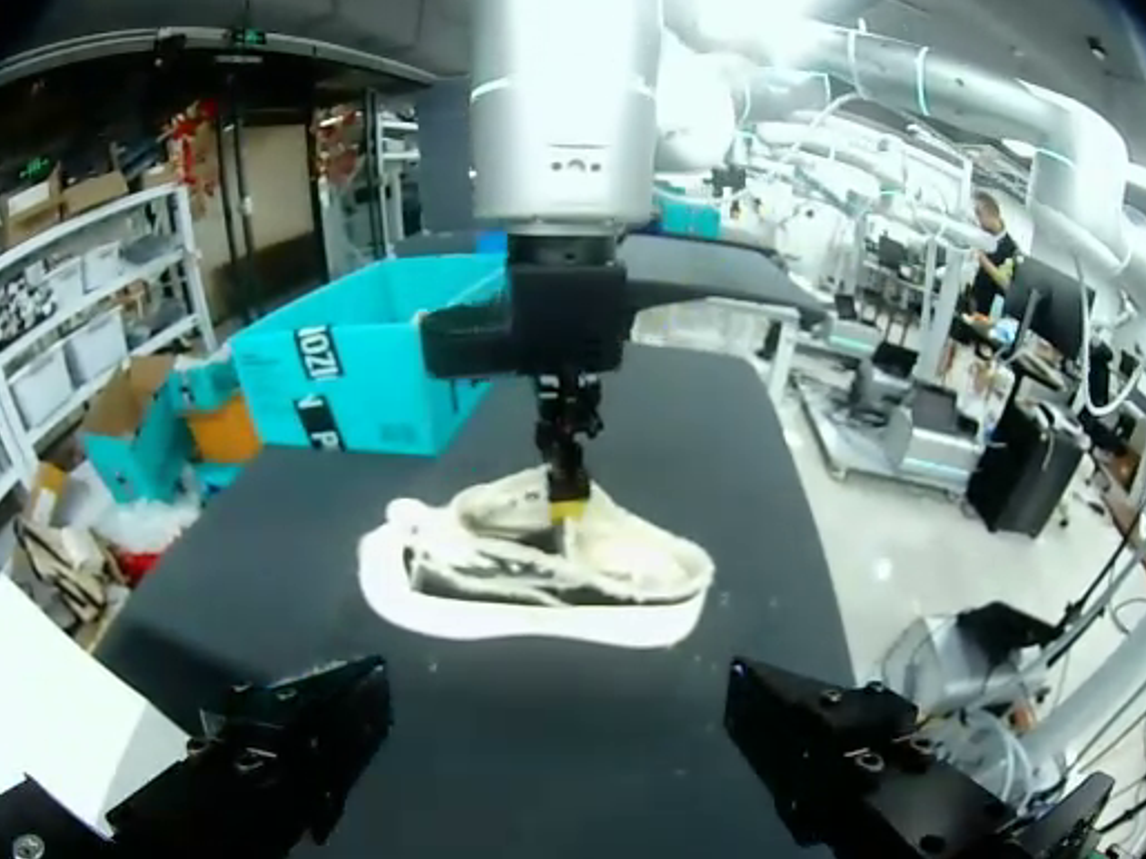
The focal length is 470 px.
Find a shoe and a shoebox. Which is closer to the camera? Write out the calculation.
Shoe: at (470, 568), depth ≈ 30.4 cm
Shoebox: at (332, 372), depth ≈ 46.4 cm
Depths: 30.4 < 46.4
Closer to the camera: shoe
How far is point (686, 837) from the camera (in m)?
0.218
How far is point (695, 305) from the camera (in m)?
1.266
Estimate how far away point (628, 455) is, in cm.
52.2
